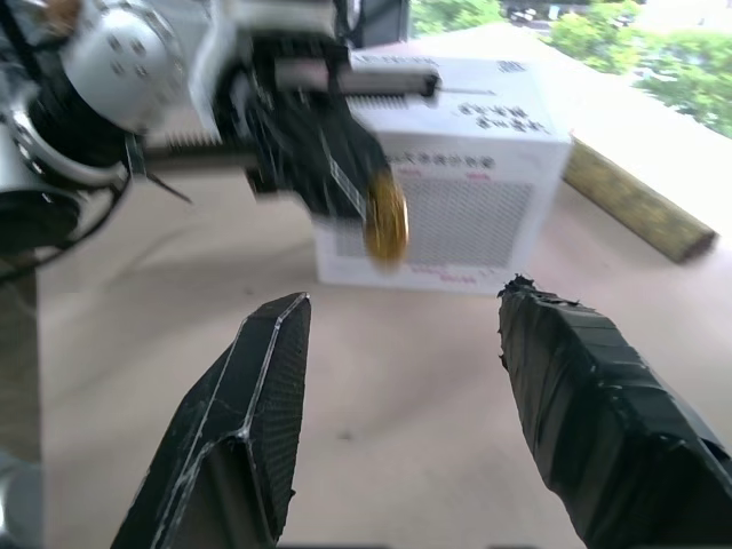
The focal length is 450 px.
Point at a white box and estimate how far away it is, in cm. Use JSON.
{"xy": [478, 154], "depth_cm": 33.8}
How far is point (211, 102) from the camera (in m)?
0.20
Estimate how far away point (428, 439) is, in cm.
31.2
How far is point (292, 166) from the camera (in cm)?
16.1
